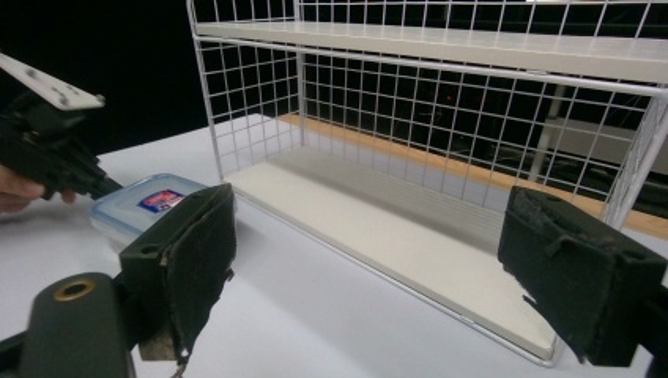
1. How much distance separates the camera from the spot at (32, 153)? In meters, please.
0.32
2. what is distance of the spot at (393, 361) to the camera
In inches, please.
9
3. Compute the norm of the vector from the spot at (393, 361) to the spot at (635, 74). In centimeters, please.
22
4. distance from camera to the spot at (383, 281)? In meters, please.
0.31
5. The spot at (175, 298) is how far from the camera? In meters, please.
0.07
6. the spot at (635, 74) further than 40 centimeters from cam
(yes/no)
no
